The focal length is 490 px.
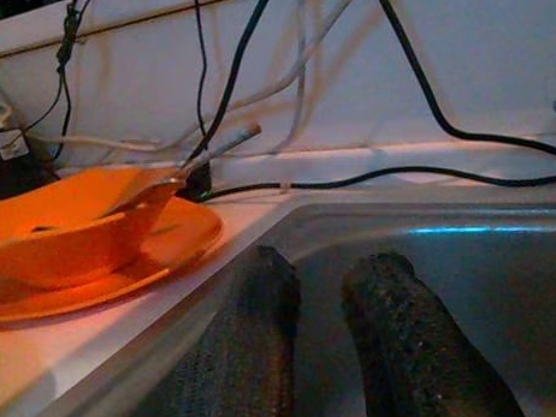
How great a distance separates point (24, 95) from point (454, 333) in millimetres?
723

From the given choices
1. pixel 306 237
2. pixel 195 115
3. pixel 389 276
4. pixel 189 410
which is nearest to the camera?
pixel 189 410

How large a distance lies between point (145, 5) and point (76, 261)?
29.5 centimetres

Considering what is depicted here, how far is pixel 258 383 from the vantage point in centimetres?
6.1

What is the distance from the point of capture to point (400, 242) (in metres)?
0.365

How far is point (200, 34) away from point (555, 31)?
12.39 inches

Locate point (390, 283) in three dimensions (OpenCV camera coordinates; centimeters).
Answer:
(2.0, 1.3, 8.3)

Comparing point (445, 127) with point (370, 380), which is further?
point (445, 127)

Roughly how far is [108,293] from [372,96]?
278 mm

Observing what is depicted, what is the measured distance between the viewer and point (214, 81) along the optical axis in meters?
0.498

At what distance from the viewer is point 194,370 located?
0.213 ft

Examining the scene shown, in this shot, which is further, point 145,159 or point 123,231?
point 145,159

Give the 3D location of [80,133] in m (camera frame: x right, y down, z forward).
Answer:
(-0.257, -0.097, 0.635)

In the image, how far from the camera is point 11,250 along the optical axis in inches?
11.97

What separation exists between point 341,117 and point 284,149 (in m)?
0.073

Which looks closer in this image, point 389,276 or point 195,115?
point 389,276

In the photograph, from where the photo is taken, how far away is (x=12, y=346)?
0.977 ft

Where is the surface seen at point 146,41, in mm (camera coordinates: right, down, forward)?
(-142, -180, 528)

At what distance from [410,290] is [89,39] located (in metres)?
0.585

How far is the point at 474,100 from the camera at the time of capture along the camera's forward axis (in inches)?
15.35

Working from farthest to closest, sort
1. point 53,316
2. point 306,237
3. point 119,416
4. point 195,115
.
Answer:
point 195,115 > point 306,237 > point 53,316 > point 119,416

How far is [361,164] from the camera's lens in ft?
1.525

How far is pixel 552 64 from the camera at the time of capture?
1.168ft
